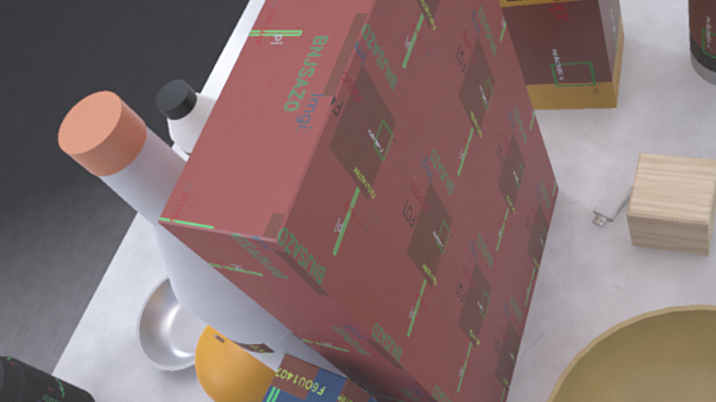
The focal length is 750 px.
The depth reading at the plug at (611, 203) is 515 millimetres.
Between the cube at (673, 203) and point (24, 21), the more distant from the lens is point (24, 21).
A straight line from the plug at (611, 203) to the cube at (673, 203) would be 60 millimetres long.
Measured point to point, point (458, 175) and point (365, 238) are 95 millimetres apart.
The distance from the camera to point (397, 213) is 308 millimetres.
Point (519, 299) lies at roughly 483 millimetres from the camera.
